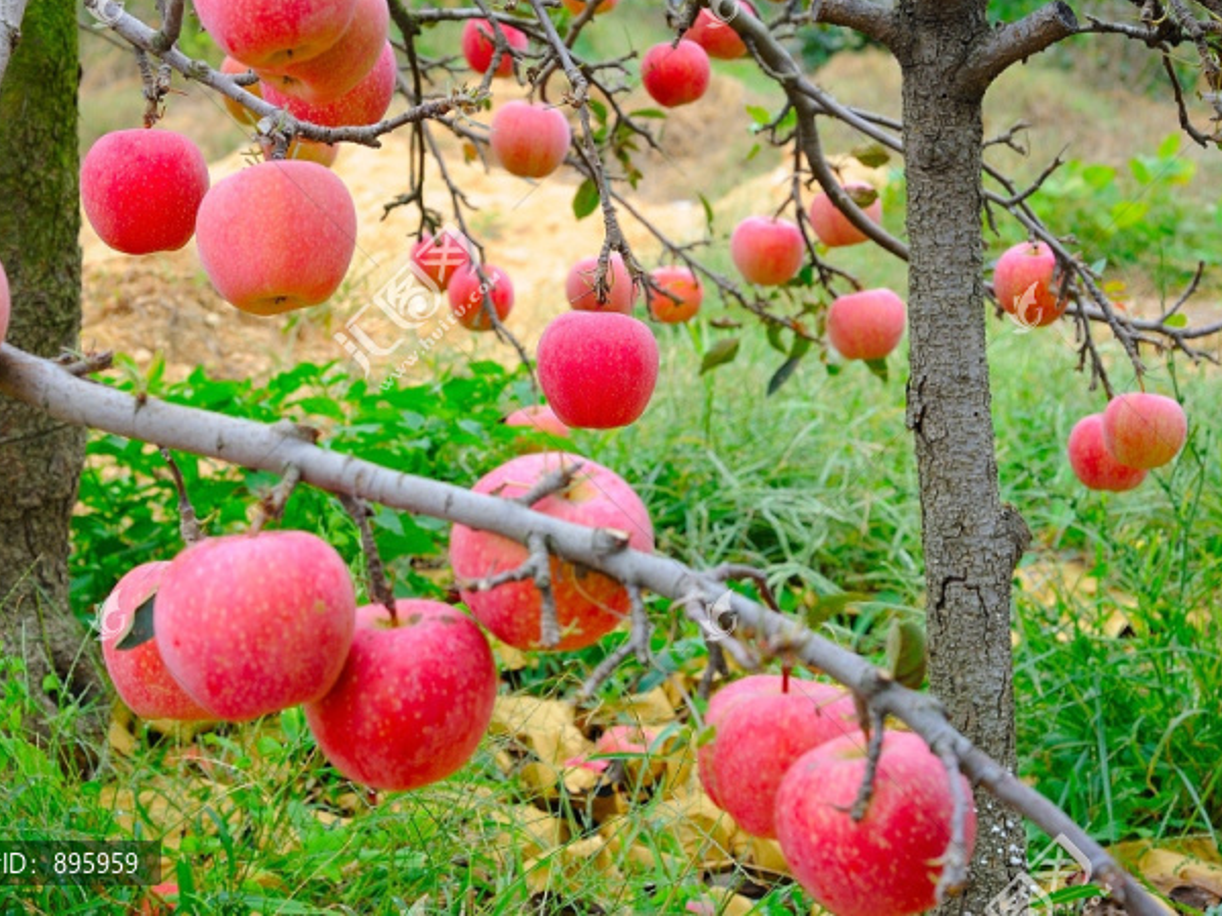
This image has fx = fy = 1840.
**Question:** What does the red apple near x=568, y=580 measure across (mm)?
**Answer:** ~84mm

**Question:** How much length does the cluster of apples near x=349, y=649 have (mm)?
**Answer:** ~226mm

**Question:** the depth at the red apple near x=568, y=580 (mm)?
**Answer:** ~771mm

